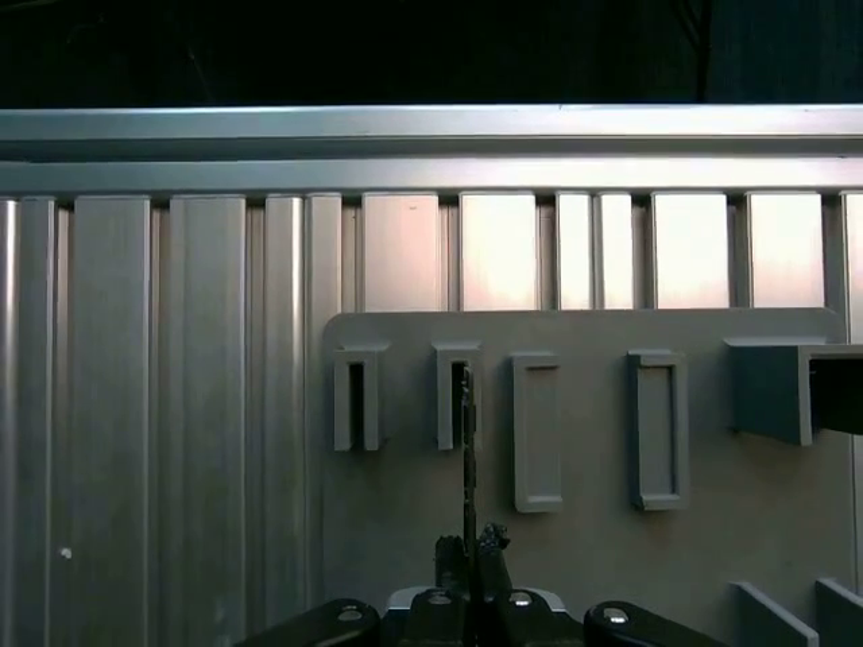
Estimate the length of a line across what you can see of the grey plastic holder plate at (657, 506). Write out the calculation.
Physical size: about 21.1 cm
Opposite edges: (322, 481), (852, 475)
Size in the image = sqrt((852 - 322)^2 + (481 - 475)^2) = 530 px
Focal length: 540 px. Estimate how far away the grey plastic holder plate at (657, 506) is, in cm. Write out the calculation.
Depth = focal length * physical size / size in the image = 540 * 21.1 / 530 = 21.5 cm
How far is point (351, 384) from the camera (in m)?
0.19
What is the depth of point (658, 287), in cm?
21.8
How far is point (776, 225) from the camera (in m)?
0.22
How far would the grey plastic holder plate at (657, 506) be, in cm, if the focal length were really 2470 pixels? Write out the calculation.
Depth = focal length * physical size / size in the image = 2470 * 21.1 / 530 = 98.3 cm
